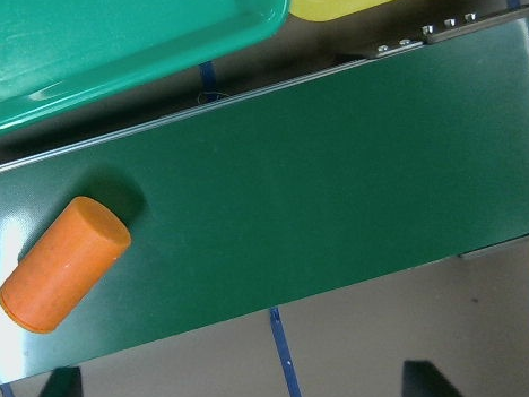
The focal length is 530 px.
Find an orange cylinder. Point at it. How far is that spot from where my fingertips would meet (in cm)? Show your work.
Where the fingertips would meet: pixel (238, 374), depth ≈ 16.0 cm
Orange cylinder: pixel (86, 239), depth ≈ 32.0 cm
Forward = object depth - fingertip depth = 32.0 - 16.0 = 16.0 cm
Right of the fingertips ≈ -8.1 cm
Down from the fingertips ≈ -2.5 cm
Distance = sqrt(forward^2 + right^2 + down^2) = sqrt(16.0^2 + (-8.1)^2 + (-2.5)^2) = 18.1 cm
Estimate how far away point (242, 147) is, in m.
0.34
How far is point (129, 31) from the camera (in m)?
0.38
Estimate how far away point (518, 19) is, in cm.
32.8
